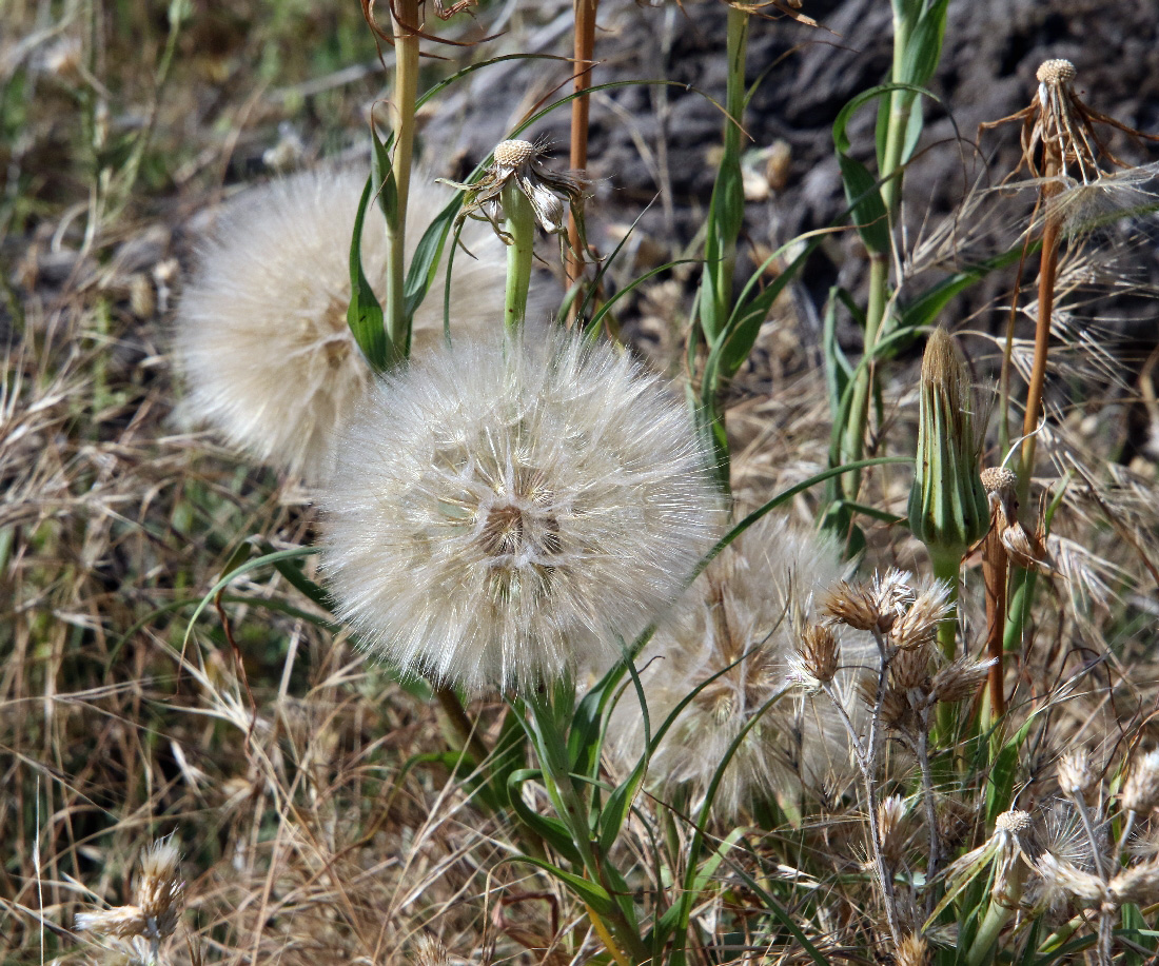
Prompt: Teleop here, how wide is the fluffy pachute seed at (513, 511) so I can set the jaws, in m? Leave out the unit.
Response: 0.090

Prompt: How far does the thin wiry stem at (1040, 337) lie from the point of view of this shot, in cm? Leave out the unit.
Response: 38.9

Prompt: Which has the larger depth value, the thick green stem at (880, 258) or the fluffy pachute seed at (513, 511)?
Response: thick green stem

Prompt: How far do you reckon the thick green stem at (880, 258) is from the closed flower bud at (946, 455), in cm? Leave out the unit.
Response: 11.1

